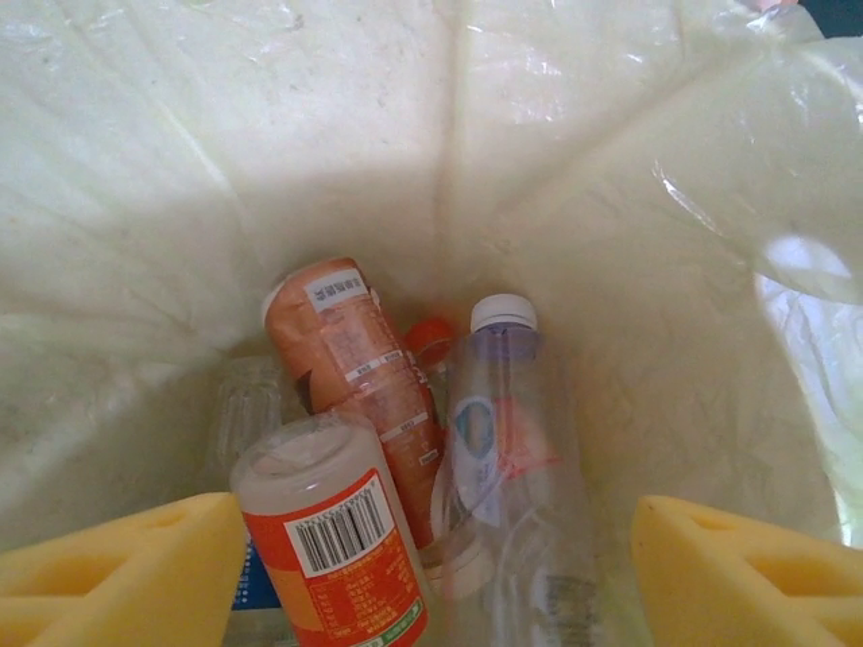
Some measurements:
Prompt: Which side of the white cap at (x=504, y=313), left or right from the camera's view, is farther from the pale yellow liner at (x=649, y=201) for a hand to reach in?
Response: left

Prompt: If a robot used the pale yellow liner at (x=649, y=201)'s position as its estimate of where the white cap at (x=504, y=313) is, which way would that estimate be off in the image, left or right?
Response: right

Prompt: Judging sizes from this photo as if everything were the same distance away, would you underestimate or overestimate the size of the pale yellow liner at (x=649, y=201) relative to the white cap at (x=504, y=313)?
Response: overestimate

